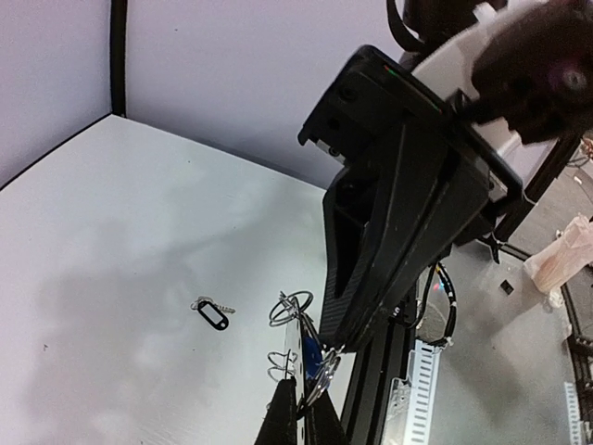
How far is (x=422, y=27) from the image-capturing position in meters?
0.140

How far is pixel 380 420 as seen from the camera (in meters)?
0.337

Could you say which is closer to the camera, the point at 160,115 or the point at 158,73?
the point at 158,73

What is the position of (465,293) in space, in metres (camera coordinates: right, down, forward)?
(0.328, 0.130, 0.524)

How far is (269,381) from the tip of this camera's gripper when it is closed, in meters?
0.295

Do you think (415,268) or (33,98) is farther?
(33,98)

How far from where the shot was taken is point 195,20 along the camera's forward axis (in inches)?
21.59

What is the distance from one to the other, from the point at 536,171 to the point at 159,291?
72.5cm

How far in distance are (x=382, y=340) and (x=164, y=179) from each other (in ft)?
1.540

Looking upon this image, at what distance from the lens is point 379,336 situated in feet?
1.405

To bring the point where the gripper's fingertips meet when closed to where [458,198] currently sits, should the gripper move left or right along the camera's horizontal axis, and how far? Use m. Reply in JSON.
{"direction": "right", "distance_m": 0.057}

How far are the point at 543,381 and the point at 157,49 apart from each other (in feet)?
3.443

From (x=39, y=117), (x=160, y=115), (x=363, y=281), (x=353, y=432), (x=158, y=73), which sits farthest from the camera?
(x=160, y=115)

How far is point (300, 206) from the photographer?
0.596 meters

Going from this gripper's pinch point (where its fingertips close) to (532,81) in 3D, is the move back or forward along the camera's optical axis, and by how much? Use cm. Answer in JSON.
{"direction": "back", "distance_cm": 2.8}

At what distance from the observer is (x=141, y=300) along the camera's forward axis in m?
0.386

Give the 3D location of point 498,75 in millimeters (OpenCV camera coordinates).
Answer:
(61, -43, 72)

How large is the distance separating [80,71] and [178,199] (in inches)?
16.21

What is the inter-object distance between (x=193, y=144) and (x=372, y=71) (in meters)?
0.627

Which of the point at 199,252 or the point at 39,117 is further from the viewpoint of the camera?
the point at 39,117

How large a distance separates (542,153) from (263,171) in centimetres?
58.6

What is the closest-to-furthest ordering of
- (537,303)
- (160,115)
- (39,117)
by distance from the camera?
(39,117) → (537,303) → (160,115)

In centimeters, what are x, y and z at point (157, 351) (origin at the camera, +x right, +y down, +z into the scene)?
(-16.2, 15.6, 34.3)

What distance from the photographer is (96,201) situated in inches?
19.18

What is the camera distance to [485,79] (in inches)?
2.99

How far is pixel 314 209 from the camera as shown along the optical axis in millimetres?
600

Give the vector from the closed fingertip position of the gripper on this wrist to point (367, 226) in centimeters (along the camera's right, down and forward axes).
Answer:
(2.3, -5.3, 1.1)
